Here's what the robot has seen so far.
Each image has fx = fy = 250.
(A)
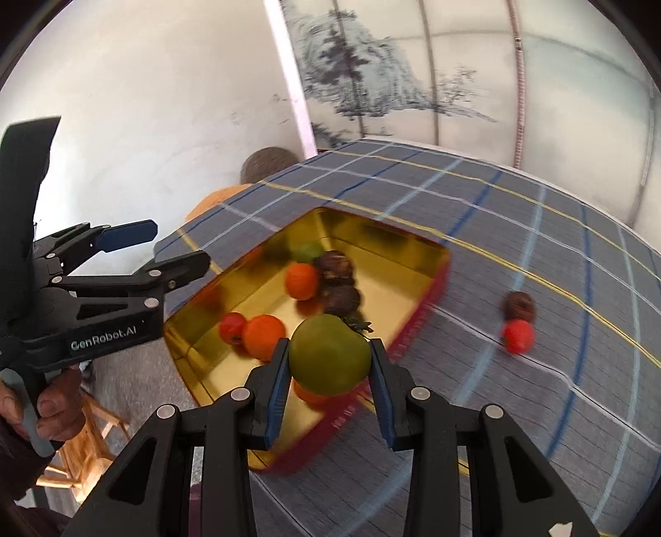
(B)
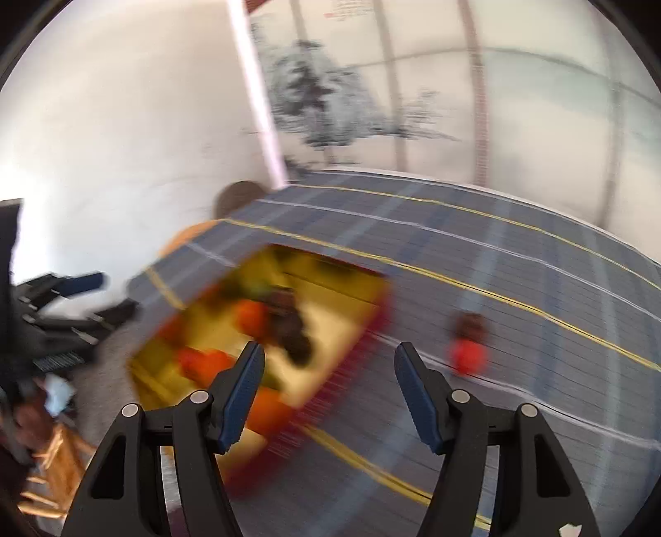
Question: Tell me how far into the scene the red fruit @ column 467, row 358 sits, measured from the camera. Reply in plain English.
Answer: 17.4 centimetres from the camera.

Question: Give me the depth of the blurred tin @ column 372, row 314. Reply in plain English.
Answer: 19.9 centimetres.

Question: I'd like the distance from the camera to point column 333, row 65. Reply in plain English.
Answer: The depth is 96.8 centimetres.

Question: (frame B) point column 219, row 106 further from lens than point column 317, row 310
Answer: Yes.

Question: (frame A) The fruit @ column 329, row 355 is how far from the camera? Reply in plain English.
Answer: Looks like 9.2 centimetres.

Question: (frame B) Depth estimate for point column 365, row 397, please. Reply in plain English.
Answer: Point column 365, row 397 sits about 19.1 centimetres away.

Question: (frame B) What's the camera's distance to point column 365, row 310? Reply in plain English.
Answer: Roughly 26.4 centimetres.

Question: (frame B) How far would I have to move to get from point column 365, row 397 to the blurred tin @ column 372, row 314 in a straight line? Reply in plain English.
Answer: Straight line: 6.9 centimetres.

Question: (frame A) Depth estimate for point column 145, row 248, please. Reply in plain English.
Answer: 135.5 centimetres from the camera.

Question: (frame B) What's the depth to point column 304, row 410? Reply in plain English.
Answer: Depth: 15.6 centimetres.

